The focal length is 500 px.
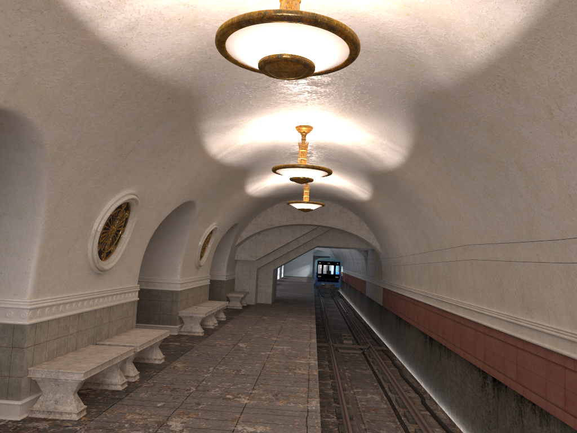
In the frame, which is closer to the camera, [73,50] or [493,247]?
[73,50]

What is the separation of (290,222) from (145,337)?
10.6m

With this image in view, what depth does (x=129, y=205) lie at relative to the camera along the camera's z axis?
7.20m

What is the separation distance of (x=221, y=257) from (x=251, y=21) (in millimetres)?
14559

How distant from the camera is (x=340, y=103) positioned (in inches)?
271

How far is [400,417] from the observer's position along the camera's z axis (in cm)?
948

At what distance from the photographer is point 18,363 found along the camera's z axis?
522cm

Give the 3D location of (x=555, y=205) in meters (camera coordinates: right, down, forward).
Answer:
(2.59, -0.11, 4.86)

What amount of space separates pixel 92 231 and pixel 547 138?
5.26 metres

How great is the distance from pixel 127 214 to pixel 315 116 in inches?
125

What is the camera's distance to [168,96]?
18.5 feet

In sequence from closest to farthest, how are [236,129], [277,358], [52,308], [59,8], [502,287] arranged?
[59,8] → [52,308] → [502,287] → [236,129] → [277,358]

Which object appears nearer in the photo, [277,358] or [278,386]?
[278,386]

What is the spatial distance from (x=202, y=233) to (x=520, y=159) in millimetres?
8578

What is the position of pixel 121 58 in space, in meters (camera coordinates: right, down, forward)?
(-1.48, -1.40, 4.46)

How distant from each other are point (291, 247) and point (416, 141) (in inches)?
498

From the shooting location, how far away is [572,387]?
195 inches

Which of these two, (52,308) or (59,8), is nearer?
(59,8)

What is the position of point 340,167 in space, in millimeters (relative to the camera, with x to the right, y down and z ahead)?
(1177, -1101, 11284)

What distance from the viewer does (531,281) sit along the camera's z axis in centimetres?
586

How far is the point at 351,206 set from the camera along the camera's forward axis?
16.5 m

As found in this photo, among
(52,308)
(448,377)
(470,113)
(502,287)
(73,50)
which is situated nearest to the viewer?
(73,50)

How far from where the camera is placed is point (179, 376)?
289 inches
